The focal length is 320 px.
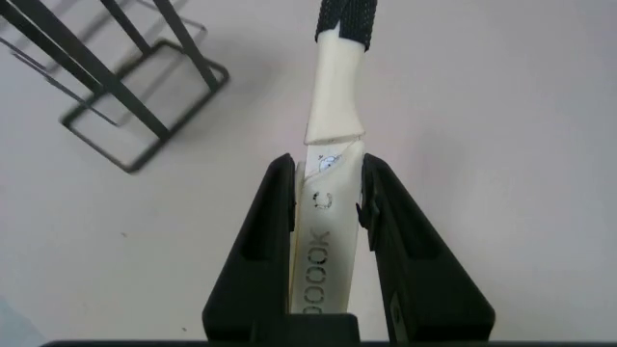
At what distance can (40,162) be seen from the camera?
12.14 inches

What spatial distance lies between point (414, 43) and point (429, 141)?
114 millimetres

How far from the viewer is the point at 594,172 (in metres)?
0.244

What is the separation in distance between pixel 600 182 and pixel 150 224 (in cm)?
36.3

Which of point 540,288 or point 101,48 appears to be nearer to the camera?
point 540,288

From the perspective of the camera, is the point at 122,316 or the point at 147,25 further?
the point at 147,25

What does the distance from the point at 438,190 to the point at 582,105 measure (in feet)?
0.506

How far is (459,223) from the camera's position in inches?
9.39

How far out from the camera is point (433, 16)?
329 mm

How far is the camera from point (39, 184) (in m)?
0.298

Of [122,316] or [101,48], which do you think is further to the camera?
[101,48]

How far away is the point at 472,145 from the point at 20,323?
1.284 feet

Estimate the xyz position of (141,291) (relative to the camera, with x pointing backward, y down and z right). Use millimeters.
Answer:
(-245, 91, -128)

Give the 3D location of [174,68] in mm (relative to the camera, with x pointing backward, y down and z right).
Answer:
(-336, -114, -140)

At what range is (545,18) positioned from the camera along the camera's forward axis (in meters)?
0.313

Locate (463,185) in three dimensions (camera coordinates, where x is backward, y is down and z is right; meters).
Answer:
(-0.250, 0.009, 0.126)

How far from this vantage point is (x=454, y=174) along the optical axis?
0.254 meters

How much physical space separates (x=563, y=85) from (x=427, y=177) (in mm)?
159

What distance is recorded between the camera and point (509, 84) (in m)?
0.285

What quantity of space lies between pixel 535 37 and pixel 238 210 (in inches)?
12.98

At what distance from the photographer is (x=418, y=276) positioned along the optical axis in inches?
2.85
